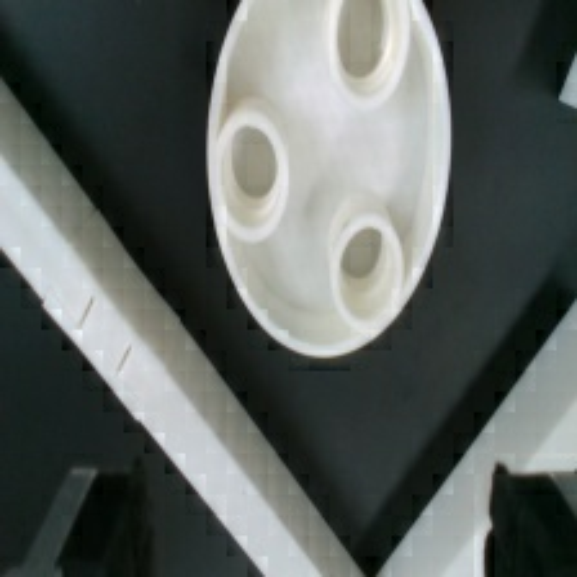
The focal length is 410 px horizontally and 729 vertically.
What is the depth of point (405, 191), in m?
0.191
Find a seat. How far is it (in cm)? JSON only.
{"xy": [323, 168], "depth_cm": 19.0}
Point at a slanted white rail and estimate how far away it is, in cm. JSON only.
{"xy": [155, 361], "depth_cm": 18.9}
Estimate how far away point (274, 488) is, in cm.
21.7
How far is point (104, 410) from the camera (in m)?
0.227
